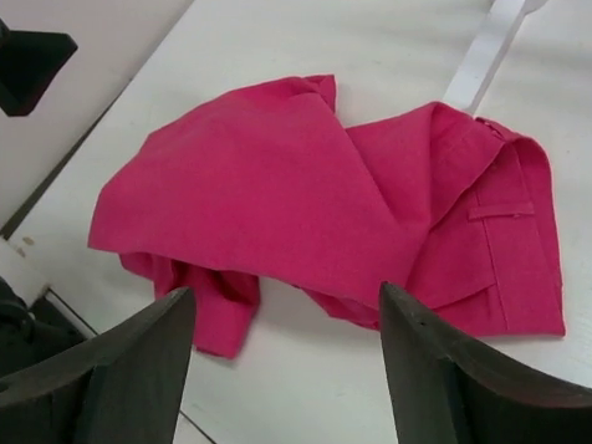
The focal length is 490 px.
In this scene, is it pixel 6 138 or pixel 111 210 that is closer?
pixel 111 210

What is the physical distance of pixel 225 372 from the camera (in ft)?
1.480

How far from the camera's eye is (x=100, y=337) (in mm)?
103

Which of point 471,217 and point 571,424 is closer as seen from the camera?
point 571,424

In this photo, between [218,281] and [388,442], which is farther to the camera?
[218,281]

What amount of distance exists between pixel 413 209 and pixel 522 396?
1.073 feet

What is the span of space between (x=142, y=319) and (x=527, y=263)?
1.081ft

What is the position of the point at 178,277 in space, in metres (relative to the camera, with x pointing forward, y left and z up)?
(0.497, 0.119, -0.057)

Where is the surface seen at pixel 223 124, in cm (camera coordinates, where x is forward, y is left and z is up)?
(49.6, 7.3, 9.7)

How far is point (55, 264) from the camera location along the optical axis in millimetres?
637

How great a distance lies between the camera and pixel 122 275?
0.572 metres

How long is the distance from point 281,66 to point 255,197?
26.9 cm

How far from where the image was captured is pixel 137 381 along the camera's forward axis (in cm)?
10.0

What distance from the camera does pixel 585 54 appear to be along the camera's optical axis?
44.9cm

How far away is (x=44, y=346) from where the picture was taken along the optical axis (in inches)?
19.34

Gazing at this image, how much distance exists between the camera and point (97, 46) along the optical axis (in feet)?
2.427

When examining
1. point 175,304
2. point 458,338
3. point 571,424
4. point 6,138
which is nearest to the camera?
point 571,424

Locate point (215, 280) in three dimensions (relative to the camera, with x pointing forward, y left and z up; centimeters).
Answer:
(47.6, 7.7, -5.7)

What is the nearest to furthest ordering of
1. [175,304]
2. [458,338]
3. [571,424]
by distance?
[571,424] < [458,338] < [175,304]

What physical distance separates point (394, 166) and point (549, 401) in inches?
14.42

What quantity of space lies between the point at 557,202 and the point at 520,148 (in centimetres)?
5.3

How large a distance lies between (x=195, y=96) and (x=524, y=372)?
653mm

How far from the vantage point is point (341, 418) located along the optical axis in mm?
386
